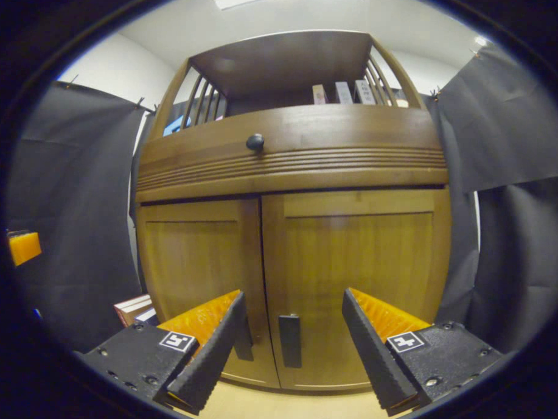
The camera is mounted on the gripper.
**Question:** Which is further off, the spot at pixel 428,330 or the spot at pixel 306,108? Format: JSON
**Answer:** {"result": "spot at pixel 306,108"}

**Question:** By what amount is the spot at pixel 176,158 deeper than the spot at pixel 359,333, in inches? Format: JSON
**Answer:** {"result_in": 5.1}

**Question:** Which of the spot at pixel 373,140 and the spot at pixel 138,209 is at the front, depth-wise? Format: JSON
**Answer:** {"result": "spot at pixel 373,140"}

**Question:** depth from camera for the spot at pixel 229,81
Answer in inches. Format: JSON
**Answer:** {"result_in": 13.7}

